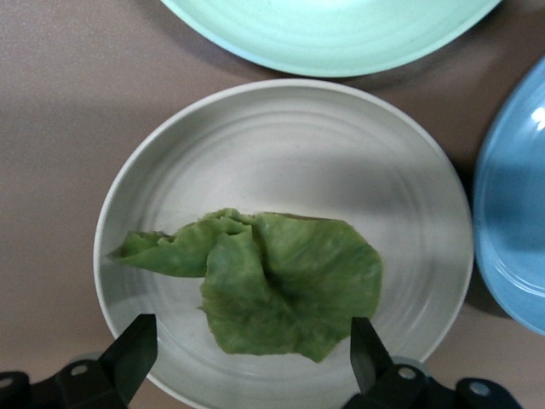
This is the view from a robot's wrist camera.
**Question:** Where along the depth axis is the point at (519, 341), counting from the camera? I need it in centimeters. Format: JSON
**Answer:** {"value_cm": 22.7}

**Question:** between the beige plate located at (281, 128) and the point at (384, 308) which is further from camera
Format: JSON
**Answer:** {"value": "point at (384, 308)"}

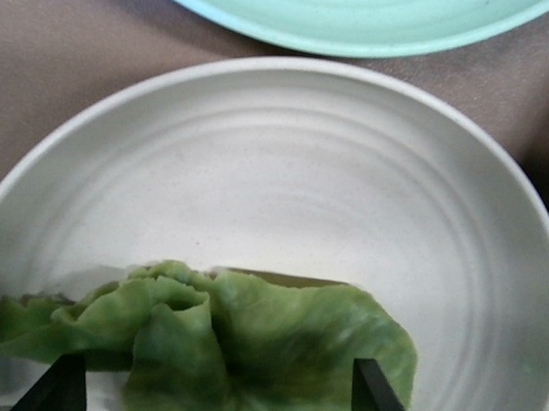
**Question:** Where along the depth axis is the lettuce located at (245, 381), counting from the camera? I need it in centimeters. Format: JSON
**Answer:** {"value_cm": 15.2}

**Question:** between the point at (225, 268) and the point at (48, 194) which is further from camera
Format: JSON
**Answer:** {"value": "point at (225, 268)"}

